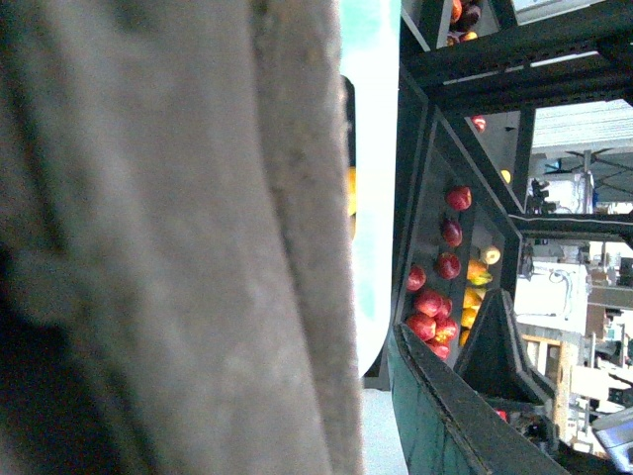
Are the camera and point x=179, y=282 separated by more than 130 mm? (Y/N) N.
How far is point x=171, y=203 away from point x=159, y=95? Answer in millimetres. Approx. 16 mm.
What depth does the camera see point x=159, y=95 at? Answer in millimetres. Approx. 57 mm.
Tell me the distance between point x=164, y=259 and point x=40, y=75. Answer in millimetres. Approx. 29 mm.
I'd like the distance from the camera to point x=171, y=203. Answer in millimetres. Approx. 61 mm.
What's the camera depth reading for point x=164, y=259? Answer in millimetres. Approx. 61 mm.
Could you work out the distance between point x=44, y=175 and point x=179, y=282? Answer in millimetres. Approx. 24 mm.
